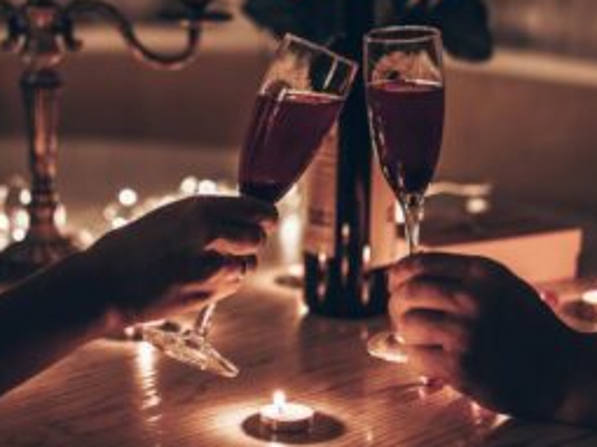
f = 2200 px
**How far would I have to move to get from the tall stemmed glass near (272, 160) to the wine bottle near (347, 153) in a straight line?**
13.0 centimeters.

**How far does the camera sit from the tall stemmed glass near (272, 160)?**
141.8 centimeters.

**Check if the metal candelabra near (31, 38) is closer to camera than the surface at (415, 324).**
No.

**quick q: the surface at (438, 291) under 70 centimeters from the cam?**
No.

